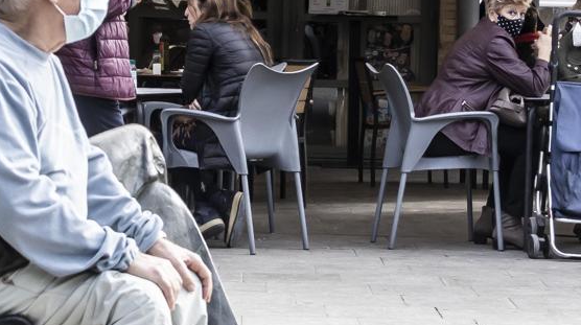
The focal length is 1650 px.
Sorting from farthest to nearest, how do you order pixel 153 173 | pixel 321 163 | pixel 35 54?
pixel 321 163
pixel 153 173
pixel 35 54

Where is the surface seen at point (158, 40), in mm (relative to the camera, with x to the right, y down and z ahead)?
(-1021, -944, 12737)

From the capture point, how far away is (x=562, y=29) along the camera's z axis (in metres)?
9.77

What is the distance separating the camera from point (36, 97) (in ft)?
11.3

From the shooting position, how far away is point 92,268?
3351 mm

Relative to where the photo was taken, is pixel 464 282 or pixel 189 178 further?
pixel 189 178

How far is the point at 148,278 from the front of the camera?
11.2ft

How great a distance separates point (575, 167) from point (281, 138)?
1557 millimetres

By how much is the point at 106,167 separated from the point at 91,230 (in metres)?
0.47

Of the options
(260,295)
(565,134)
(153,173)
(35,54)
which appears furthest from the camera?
(565,134)

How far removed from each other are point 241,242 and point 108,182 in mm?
5196

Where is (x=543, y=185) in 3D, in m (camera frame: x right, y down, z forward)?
(1.35, 0.12, 8.75)

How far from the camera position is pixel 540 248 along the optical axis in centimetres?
879

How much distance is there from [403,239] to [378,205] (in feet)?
1.08

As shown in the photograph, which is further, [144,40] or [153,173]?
[144,40]

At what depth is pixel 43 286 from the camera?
337 cm

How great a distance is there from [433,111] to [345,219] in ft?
4.77

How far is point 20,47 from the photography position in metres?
3.49

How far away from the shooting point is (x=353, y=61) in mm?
14380

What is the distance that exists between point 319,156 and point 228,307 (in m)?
10.5

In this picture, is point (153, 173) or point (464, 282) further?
point (464, 282)

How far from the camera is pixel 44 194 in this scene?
329 cm

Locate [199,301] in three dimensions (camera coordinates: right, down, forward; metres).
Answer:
(-0.20, 0.30, 3.60)
